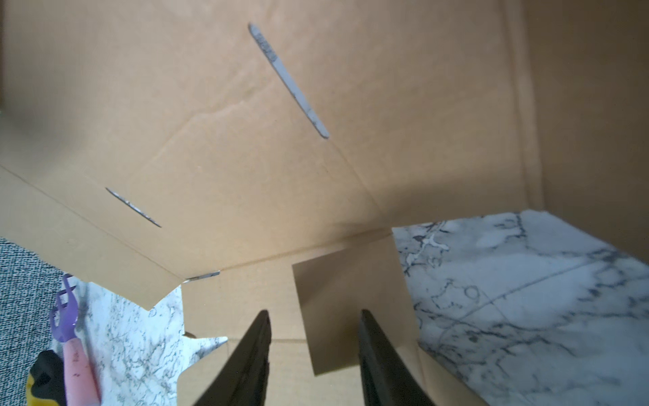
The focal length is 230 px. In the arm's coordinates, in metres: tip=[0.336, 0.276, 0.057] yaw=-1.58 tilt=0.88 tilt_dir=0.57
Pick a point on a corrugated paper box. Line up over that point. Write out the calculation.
Corrugated paper box: pixel (481, 105)
Where the gripper would land: (312, 324)
Gap right in the picture ≈ 0.066 m
Gap up in the picture ≈ 0.067 m
Picture right, in the arm's axes = (cos(yaw), sin(yaw)) = (cos(-1.58), sin(-1.58)) = (-0.009, -1.000)
Picture up, in the arm's axes = (-sin(yaw), cos(yaw)) = (1.000, -0.009)
Move = gap right × picture right + gap up × picture up = 0.066 × (-0.009, -1.000) + 0.067 × (1.000, -0.009) = (0.066, -0.067) m
Goal = tip + move = (0.336, 0.276) + (0.066, -0.067) = (0.402, 0.209) m
Length of the move = √(0.066² + (-0.067)²) = 0.094 m
Lined up to begin with (within 0.02 m)? 0.094 ≥ 0.02, so no
